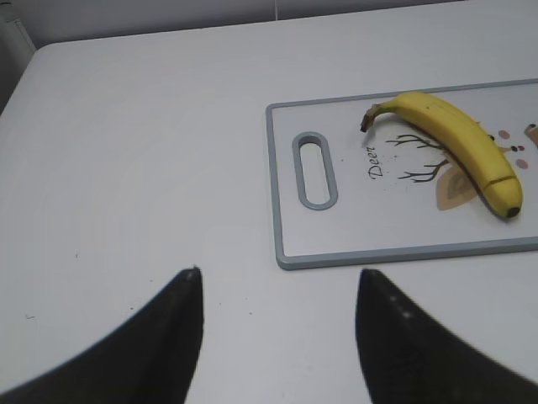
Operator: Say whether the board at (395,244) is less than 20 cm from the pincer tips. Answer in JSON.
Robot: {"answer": false}
